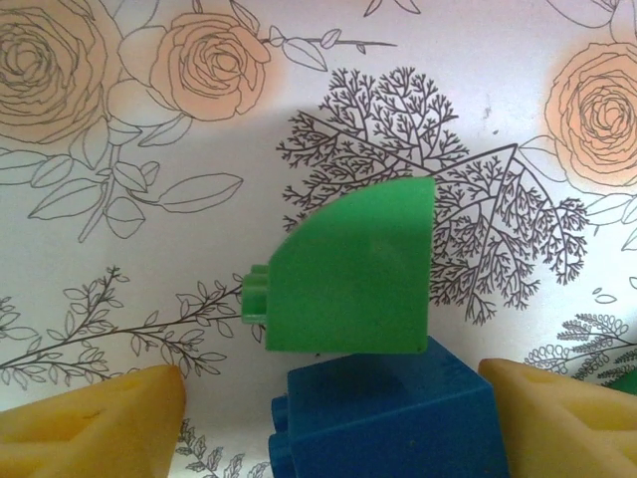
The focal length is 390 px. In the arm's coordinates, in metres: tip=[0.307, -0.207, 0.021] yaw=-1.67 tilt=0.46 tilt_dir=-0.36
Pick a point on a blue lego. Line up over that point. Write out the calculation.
Blue lego: at (383, 419)
Going straight down, the gripper lands at: (329, 381)
Offset right in the picture ≈ 0.007 m
Offset up in the picture ≈ 0.003 m
Picture right, in the arm's axes = (cos(yaw), sin(yaw)) = (cos(-1.67), sin(-1.67)) = (-0.099, -0.995)
Picture up, in the arm's axes = (-sin(yaw), cos(yaw)) = (0.995, -0.099)
Move = offset right · picture right + offset up · picture up = 0.007 · (-0.099, -0.995) + 0.003 · (0.995, -0.099) = (0.002, -0.007) m
Goal = tip + move = (0.307, -0.207) + (0.002, -0.007) = (0.309, -0.214) m
Distance to move = √(0.002² + (-0.007)²) = 0.007 m
Lined up before moving (within 0.02 m)? 0.007 < 0.02, so yes
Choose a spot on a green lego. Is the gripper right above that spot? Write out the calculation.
Green lego: at (348, 270)
Going straight down, the gripper lands at: (329, 381)
Offset right in the picture ≈ 0.000 m
Offset up in the picture ≈ 0.029 m
Picture right, in the arm's axes = (cos(yaw), sin(yaw)) = (cos(-1.67), sin(-1.67)) = (-0.099, -0.995)
Picture up, in the arm's axes = (-sin(yaw), cos(yaw)) = (0.995, -0.099)
Move = offset right · picture right + offset up · picture up = 0.000 · (-0.099, -0.995) + 0.029 · (0.995, -0.099) = (0.029, -0.003) m
Goal = tip + move = (0.307, -0.207) + (0.029, -0.003) = (0.336, -0.210) m
Distance to move = √(0.029² + (-0.003)²) = 0.029 m
Lined up (within 0.02 m)? 0.029 ≥ 0.02, so no
